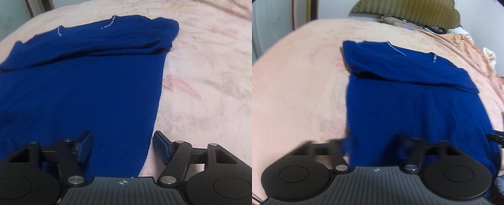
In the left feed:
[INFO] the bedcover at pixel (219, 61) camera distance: 22 centimetres
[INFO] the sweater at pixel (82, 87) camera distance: 21 centimetres
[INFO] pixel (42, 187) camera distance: 5 centimetres
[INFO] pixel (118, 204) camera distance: 5 centimetres
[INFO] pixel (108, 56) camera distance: 26 centimetres
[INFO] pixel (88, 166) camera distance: 13 centimetres
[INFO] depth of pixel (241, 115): 15 centimetres
